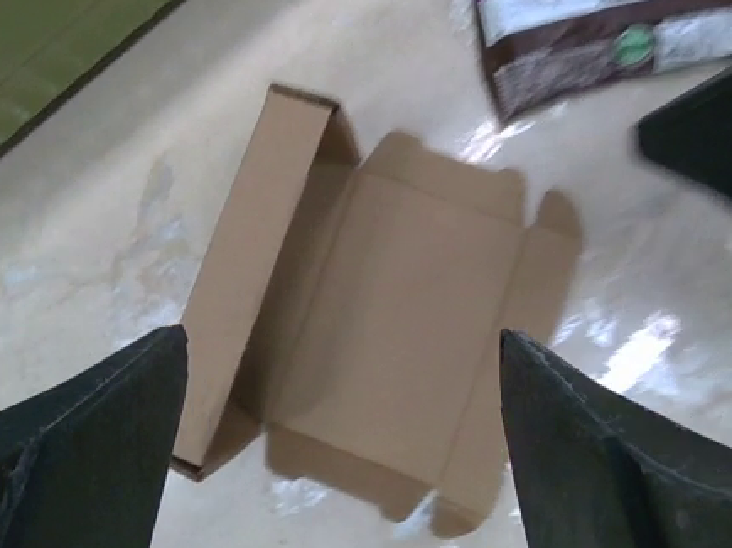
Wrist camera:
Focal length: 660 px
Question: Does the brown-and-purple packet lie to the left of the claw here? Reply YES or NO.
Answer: NO

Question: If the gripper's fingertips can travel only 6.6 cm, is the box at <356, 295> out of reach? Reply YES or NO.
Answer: YES

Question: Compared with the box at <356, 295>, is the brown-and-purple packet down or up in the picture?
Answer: up

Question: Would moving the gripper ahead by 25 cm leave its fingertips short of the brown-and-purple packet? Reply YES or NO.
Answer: NO

